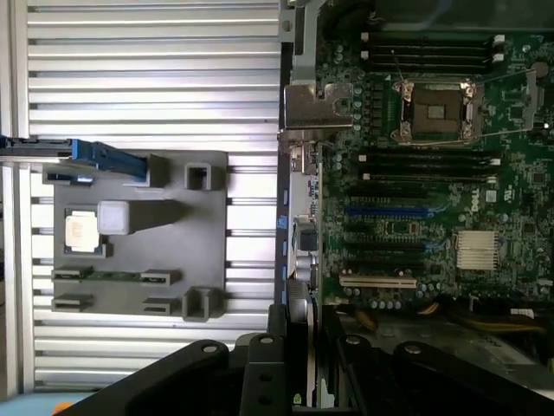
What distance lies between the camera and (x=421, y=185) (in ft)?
1.28

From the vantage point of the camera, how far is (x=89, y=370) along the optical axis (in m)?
0.44

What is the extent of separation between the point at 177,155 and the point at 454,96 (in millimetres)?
332

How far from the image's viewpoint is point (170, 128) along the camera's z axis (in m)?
0.42

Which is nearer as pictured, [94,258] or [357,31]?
[357,31]

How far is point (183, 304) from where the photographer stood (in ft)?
1.26

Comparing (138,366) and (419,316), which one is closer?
(419,316)

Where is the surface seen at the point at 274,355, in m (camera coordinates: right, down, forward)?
(0.000, 0.042, 0.098)

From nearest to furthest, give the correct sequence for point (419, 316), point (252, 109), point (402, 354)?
point (402, 354) < point (419, 316) < point (252, 109)

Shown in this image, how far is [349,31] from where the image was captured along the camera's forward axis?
15.22 inches

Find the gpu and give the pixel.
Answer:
(300, 259)

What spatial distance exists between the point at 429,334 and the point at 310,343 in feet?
0.88

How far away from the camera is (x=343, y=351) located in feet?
0.33

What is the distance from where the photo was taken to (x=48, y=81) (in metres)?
0.43

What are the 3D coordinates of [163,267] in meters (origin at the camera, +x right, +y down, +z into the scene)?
(-0.140, 0.069, 0.422)

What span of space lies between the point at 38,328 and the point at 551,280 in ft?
2.09

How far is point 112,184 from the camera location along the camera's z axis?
42.1 centimetres

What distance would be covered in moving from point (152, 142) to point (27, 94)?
0.18 m

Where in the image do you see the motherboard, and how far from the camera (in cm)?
(415, 217), 39.4 cm
